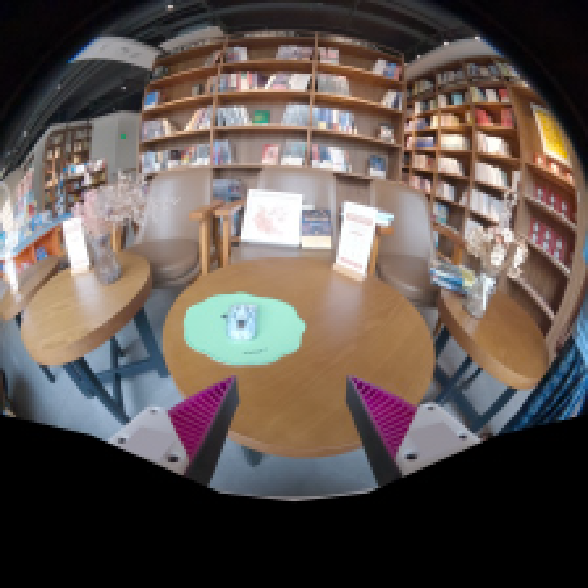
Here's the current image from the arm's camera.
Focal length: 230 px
[request] From the camera, how far is the spot at pixel column 439, row 216?
Options: 1.55 meters | 2.58 meters | 4.31 meters | 7.20 meters
[reply] 2.58 meters
[request] Check which of the spot at pixel column 431, row 153 and the spot at pixel column 381, row 345 is farther from the camera.
Options: the spot at pixel column 431, row 153 | the spot at pixel column 381, row 345
[reply] the spot at pixel column 431, row 153
[request] Range to the spot at pixel column 418, row 153?
Options: 8.55 meters | 1.65 meters | 4.94 meters | 2.86 meters
[reply] 2.86 meters
[request] camera to the spot at pixel column 135, row 266 distance pls
Options: 0.63 meters | 0.30 meters
[reply] 0.63 meters
[request] What's the range from the camera to the spot at pixel column 122, row 208?
Options: 0.23 meters | 0.44 meters
[reply] 0.44 meters
[request] Is it more than 1.5 meters from the camera to the spot at pixel column 263, row 150?
Options: No | Yes
[reply] Yes
[request] Measure the spot at pixel column 263, row 150 to the spot at pixel column 135, row 266, straight line.
Options: 0.87 meters | 1.89 meters
[reply] 1.89 meters
